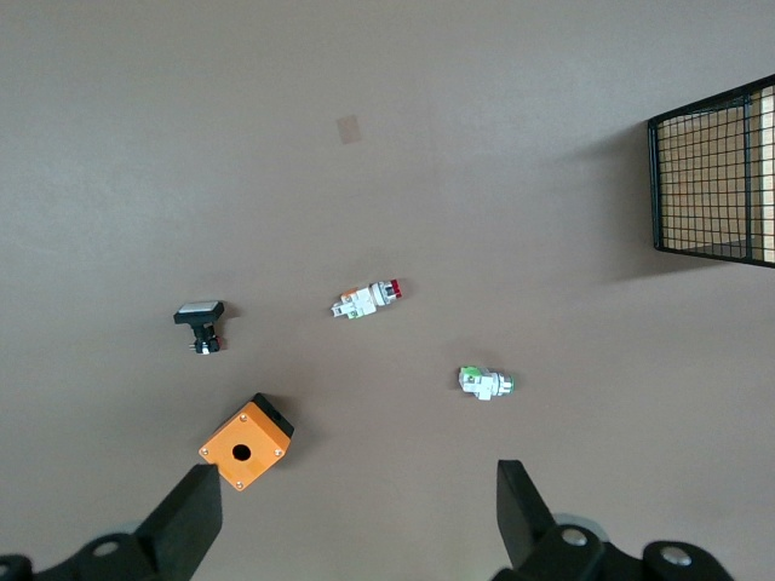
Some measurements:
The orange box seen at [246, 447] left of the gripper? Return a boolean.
True
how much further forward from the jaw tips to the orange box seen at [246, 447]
Approx. 0.386 m
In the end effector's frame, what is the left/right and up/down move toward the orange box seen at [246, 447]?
Left by 0.165 m, then down by 0.155 m
